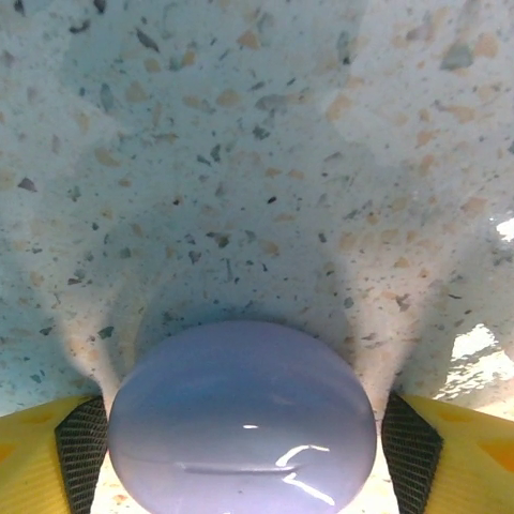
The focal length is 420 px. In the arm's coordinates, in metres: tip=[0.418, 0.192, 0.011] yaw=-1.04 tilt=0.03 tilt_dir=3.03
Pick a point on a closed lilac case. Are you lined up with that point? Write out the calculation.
Closed lilac case: at (241, 402)
Going straight down, the gripper lands at: (243, 417)
Error right in the image ≈ 0.000 m
Error up in the image ≈ 0.020 m
Image right, in the arm's axes = (cos(yaw), sin(yaw)) = (cos(-1.04), sin(-1.04)) = (0.506, -0.862)
Image up, in the arm's axes = (-sin(yaw), cos(yaw)) = (0.862, 0.506)
Move = error right * image right + error up * image up = 0.000 * (0.506, -0.862) + 0.020 * (0.862, 0.506) = (0.017, 0.010) m
Goal = tip + move = (0.418, 0.192) + (0.017, 0.010) = (0.435, 0.202) m
Distance to move = sqrt(0.017^2 + 0.010^2) = 0.01972 m
Lined up (within 0.02 m)? 0.01972 < 0.02, so yes
